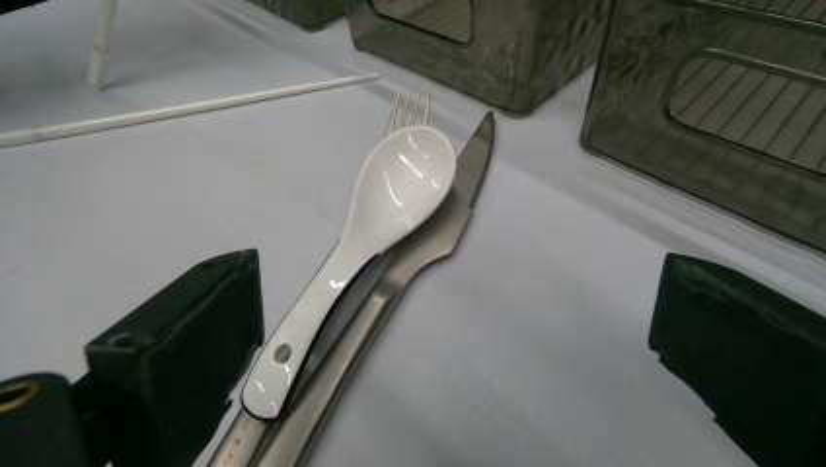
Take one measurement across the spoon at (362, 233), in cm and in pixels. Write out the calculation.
Real span: about 13.2 cm
Edge pixels: (242, 392), (440, 132)
Apparent span = sqrt((440 - 242)^2 + (392 - 132)^2) = 327 px
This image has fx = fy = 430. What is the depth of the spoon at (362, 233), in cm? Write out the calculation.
Depth = focal length * real span / apparent span = 430 * 13.2 / 327 = 17.4 cm
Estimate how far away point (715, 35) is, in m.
0.141
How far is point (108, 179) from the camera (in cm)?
23.5
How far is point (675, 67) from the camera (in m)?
0.156
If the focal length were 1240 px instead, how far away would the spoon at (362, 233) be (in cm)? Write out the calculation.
Depth = focal length * real span / apparent span = 1240 * 13.2 / 327 = 50.1 cm
